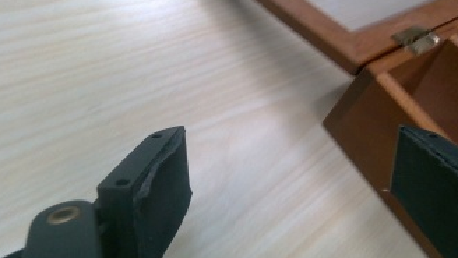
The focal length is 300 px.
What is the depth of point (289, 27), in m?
0.17
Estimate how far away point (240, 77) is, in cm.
18.0
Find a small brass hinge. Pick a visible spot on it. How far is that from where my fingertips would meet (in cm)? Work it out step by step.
Where the fingertips would meet: at (287, 145), depth ≈ 11.4 cm
Small brass hinge: at (418, 38), depth ≈ 15.5 cm
Ahead = object depth - fingertip depth = 15.5 - 11.4 = 4.1 cm
Right of the fingertips ≈ 7.1 cm
Down from the fingertips ≈ -5.3 cm
Distance = √(ahead² + right² + down²) = √(4.1² + 7.1² + (-5.3)²) = 9.8 cm
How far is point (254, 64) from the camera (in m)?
0.19
